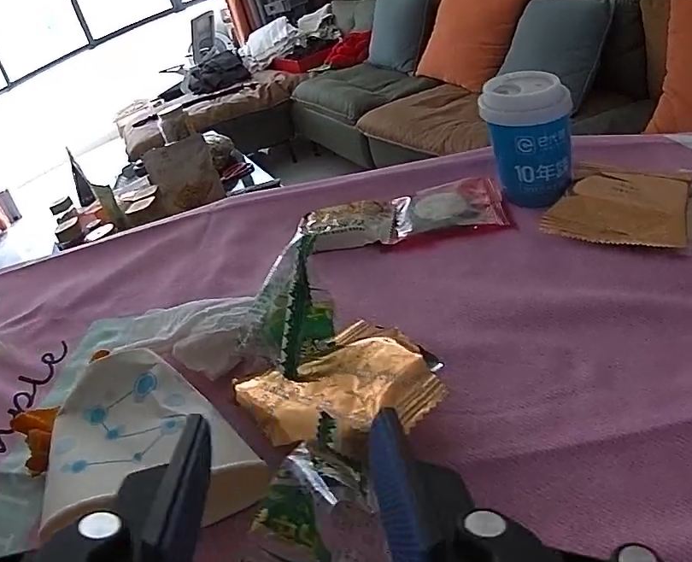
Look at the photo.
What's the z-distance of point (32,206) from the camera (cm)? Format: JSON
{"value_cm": 345.7}
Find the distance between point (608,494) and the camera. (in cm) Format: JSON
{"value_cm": 14.9}
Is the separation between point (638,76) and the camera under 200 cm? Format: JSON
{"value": true}
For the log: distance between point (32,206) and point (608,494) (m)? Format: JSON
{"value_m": 4.173}
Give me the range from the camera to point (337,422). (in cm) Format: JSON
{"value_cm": 16.5}
